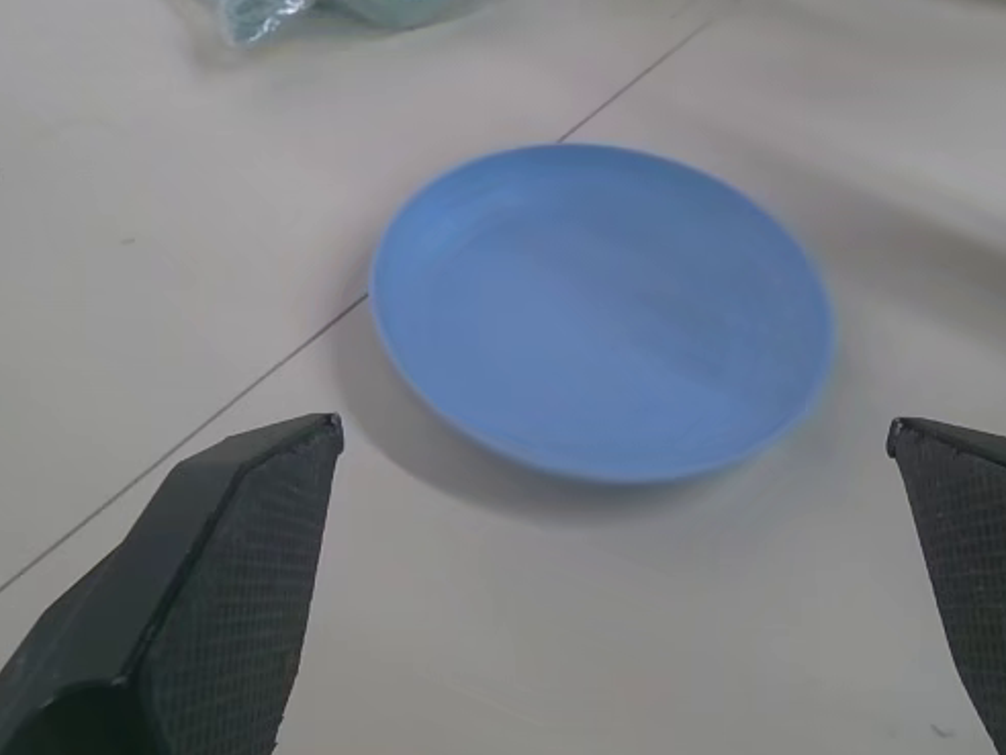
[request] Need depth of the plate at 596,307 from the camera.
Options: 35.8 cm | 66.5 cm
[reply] 35.8 cm
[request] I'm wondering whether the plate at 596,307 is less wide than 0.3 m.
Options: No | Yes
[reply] Yes
